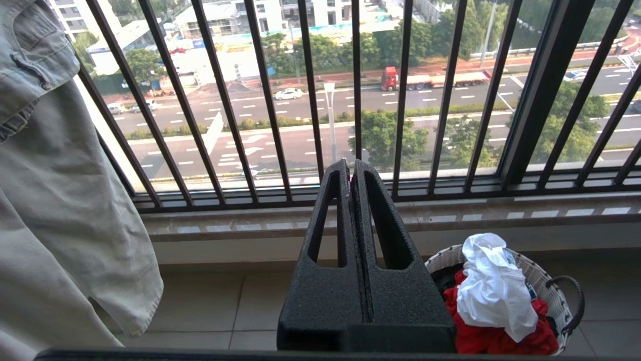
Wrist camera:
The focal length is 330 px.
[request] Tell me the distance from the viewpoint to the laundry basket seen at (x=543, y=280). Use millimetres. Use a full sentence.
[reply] As far as I can tell, the laundry basket seen at (x=543, y=280) is 825 millimeters from the camera.
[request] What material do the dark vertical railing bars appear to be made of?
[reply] Painted metal
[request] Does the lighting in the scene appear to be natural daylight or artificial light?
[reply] Natural daylight
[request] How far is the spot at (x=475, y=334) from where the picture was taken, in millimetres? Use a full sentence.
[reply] From the viewpoint of this photo, the spot at (x=475, y=334) is 763 millimeters away.
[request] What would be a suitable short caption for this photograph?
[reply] Balcony view above a busy road
